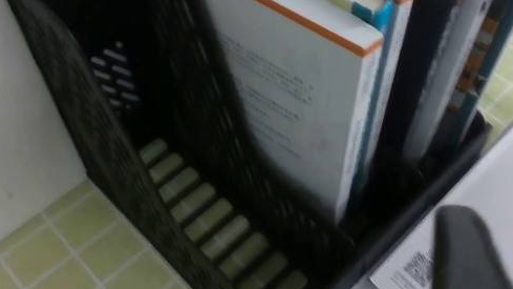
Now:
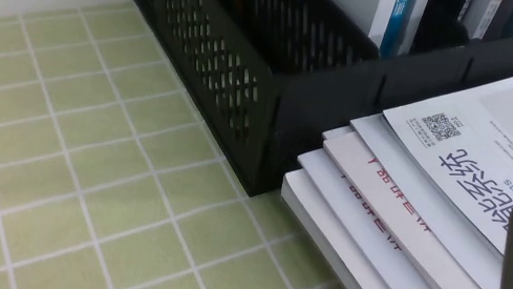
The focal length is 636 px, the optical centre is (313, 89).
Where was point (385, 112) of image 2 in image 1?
[372, 279]
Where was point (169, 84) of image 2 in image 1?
[163, 275]
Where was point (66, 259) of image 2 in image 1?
out of view
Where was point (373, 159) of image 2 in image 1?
out of view
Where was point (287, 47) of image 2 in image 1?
[257, 202]
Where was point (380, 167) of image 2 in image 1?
out of view
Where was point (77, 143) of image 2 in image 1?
out of view
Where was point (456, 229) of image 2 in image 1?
out of view
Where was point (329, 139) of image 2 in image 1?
out of view
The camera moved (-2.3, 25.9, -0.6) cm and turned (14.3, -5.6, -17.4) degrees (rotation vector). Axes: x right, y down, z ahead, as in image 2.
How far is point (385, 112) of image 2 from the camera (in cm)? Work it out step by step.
Same point in image 1: (372, 279)
Lens distortion: small
Corrected for the turn = (372, 279) rotated by (-14.3, 5.6, 17.4) degrees = (352, 492)
Disparity in y = 492 - 112 = 380 px
Pixels from centre = 492 - 89 = 403 px
Depth = (focal length * move down - pixels from centre * move ahead) / disparity = (636 * 25.9 - 403 * (-0.6)) / 380 = (16472.4 - (-241.8)) / 380 = 16714.2 / 380 = 44.0 cm
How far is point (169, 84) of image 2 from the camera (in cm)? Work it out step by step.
Same point in image 1: (163, 275)
Lens distortion: small
Corrected for the turn = (163, 275) rotated by (-14.3, 5.6, 17.4) degrees = (138, 404)
Disparity in y = 404 - 84 = 320 px
Pixels from centre = 404 - 89 = 315 px
Depth = (focal length * move down - pixels from centre * move ahead) / disparity = (636 * 25.9 - 315 * (-0.6)) / 320 = (16472.4 - (-189)) / 320 = 16661.4 / 320 = 52.1 cm
